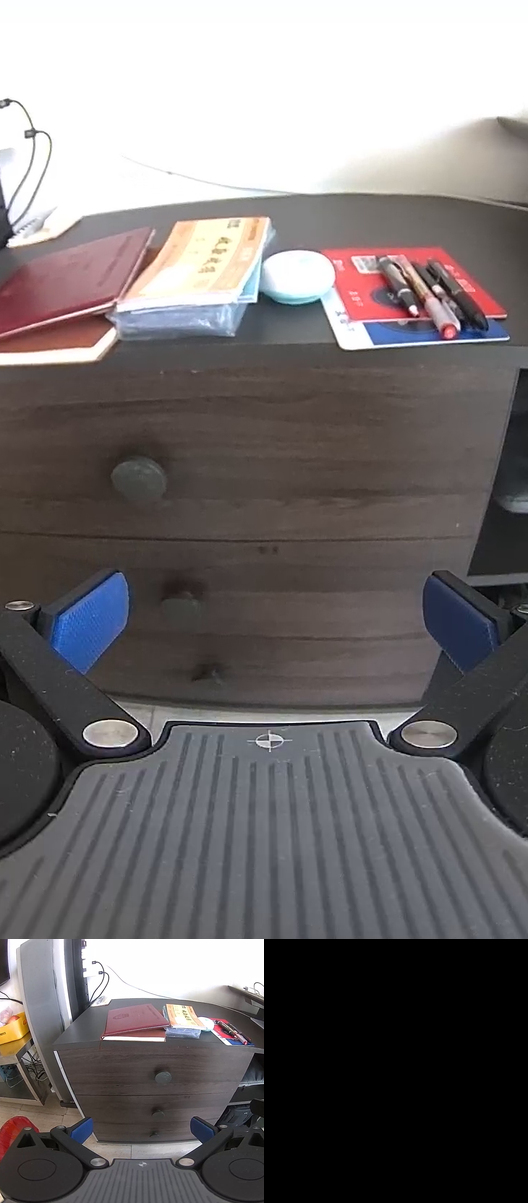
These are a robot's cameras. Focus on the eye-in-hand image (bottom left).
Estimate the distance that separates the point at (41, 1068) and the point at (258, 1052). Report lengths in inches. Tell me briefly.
My estimate is 44.9in.
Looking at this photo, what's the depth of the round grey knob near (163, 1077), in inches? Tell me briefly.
Somewhere near 15.3in.
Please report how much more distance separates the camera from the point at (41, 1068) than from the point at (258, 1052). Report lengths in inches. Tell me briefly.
The point at (41, 1068) is farther by 22.7in.
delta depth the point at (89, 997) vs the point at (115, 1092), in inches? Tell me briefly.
7.6in more distance.
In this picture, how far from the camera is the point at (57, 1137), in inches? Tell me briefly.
I'd estimate 3.0in.
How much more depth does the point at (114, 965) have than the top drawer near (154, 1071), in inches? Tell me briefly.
About 7.3in.
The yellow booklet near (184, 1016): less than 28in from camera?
yes
